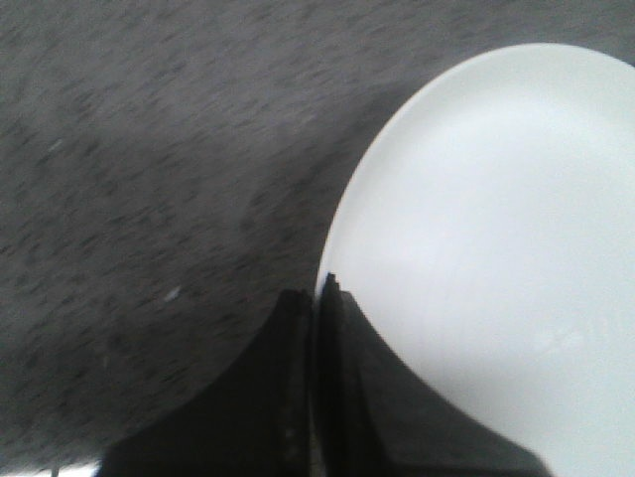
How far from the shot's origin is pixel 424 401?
0.242 ft

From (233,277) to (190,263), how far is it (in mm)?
16

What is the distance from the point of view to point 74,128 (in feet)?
0.563

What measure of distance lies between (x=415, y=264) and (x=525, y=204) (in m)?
0.049

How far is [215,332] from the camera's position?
0.554ft

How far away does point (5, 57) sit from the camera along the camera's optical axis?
0.559 feet

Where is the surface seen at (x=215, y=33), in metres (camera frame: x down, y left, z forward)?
(-0.072, 0.041, 0.194)

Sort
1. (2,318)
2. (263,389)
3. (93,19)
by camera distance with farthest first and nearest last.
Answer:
(93,19), (2,318), (263,389)

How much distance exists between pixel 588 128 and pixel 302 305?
0.471ft

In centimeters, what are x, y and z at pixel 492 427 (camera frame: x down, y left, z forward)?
(7.5, -6.2, 17.5)

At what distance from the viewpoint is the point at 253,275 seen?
0.177 meters

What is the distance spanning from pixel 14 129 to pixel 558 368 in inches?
8.30

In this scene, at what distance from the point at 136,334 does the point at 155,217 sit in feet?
0.131

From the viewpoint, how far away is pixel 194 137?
0.597 feet

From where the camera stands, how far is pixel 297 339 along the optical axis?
101 millimetres

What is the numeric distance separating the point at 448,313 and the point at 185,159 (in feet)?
0.360

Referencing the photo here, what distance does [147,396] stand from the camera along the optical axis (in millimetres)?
159

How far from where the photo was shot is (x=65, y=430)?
0.151 m

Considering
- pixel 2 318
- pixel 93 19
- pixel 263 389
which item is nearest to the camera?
pixel 263 389

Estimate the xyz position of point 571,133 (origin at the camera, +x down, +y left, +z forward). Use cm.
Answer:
(-3.2, -9.8, 19.0)

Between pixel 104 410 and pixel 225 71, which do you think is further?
pixel 225 71

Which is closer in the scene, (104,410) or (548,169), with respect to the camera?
(104,410)
